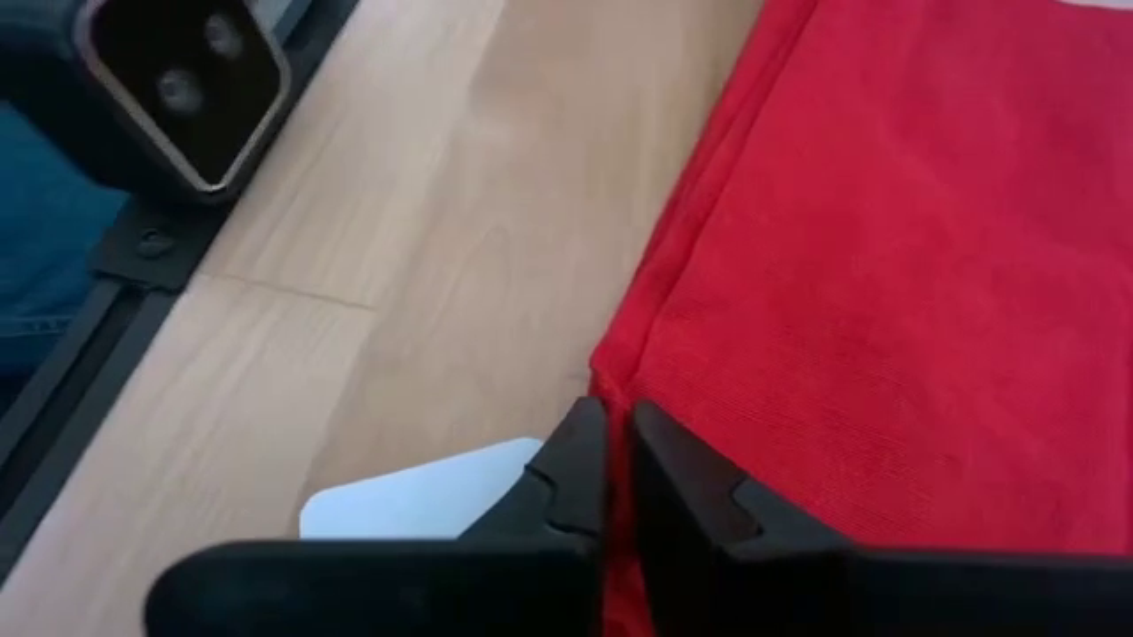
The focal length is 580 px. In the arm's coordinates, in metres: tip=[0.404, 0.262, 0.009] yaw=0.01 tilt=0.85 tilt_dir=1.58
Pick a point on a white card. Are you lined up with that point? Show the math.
White card: at (416, 505)
Going straight down, the gripper lands at: (618, 435)
Offset right in the picture ≈ -0.040 m
Offset up in the picture ≈ -0.015 m
Picture right, in the arm's axes = (cos(yaw), sin(yaw)) = (cos(0.01), sin(0.01)) = (1.000, 0.010)
Picture up, in the arm's axes = (-sin(yaw), cos(yaw)) = (-0.010, 1.000)
Move = offset right * picture right + offset up * picture up = -0.040 * (1.000, 0.010) + (-0.015) * (-0.010, 1.000) = (-0.040, -0.015) m
Goal = tip + move = (0.404, 0.262) + (-0.040, -0.015) = (0.364, 0.247) m
Distance to move = sqrt((-0.040)^2 + (-0.015)^2) = 0.043 m
Lined up (within 0.02 m)? 0.043 >= 0.02, so no
